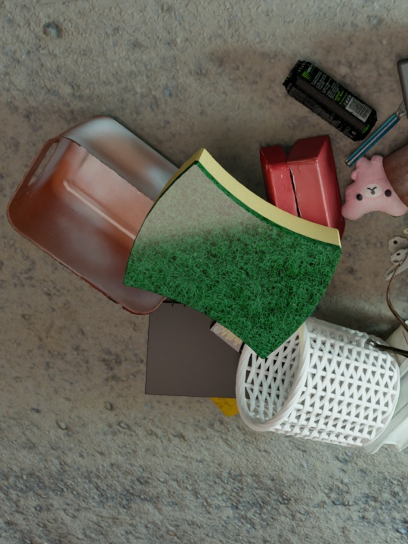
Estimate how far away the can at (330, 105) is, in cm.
97.1
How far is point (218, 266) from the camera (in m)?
0.90
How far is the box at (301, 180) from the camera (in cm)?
100.6
